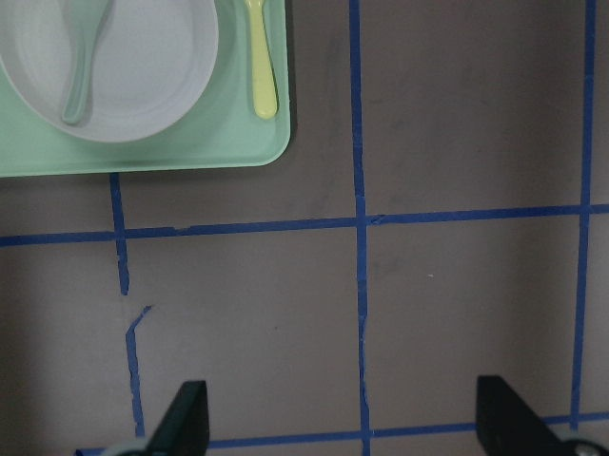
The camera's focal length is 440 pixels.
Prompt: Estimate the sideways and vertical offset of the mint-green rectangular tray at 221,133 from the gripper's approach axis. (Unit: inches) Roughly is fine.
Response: Left: 4 inches and up: 5 inches

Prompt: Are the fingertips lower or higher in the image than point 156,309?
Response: Lower

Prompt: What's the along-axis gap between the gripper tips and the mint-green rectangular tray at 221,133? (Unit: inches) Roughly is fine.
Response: 11 inches

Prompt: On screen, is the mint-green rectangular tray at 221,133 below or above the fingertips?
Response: Above

